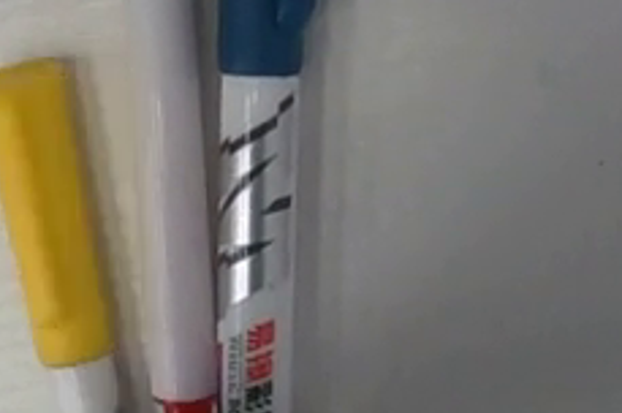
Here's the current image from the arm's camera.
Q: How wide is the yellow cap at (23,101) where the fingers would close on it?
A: 0.012 m
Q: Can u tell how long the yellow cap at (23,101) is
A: 0.041 m
